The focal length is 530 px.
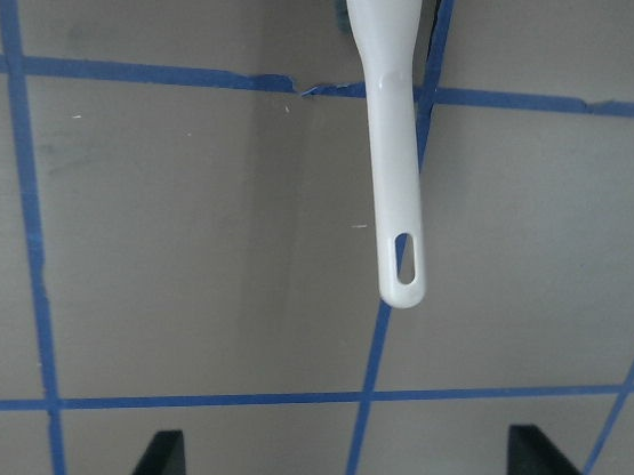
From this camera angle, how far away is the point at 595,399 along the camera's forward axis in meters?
0.47

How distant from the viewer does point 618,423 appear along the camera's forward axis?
490 mm

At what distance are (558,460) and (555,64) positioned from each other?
281mm

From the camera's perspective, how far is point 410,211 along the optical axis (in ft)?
0.91

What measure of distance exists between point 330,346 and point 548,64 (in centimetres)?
24.4

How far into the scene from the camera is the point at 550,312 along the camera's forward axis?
1.377ft

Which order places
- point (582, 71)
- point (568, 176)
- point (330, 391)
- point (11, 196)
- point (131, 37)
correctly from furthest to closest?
point (330, 391)
point (568, 176)
point (582, 71)
point (11, 196)
point (131, 37)

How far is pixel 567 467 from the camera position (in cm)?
12.1

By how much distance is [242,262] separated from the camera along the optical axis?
0.36m

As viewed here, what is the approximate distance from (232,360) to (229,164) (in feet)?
0.50

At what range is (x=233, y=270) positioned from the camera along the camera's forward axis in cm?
36.1

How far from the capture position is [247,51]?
0.992 ft

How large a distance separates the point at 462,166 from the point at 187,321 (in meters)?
0.22

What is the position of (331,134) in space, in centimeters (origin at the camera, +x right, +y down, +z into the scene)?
(0.9, -6.5, 33.1)

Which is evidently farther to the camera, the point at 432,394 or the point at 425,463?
the point at 425,463

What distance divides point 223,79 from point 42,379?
0.823 ft

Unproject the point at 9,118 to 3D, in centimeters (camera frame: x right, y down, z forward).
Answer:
(-17.5, -6.8, 29.7)

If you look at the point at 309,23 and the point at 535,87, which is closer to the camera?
the point at 309,23

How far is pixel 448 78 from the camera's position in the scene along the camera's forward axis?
0.33 m

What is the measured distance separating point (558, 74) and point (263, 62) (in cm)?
18.6

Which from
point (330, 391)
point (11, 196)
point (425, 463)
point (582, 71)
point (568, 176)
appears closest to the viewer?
point (11, 196)

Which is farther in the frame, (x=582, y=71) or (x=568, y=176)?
(x=568, y=176)

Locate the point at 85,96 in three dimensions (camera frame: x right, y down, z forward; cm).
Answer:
(-13.2, -8.0, 29.8)
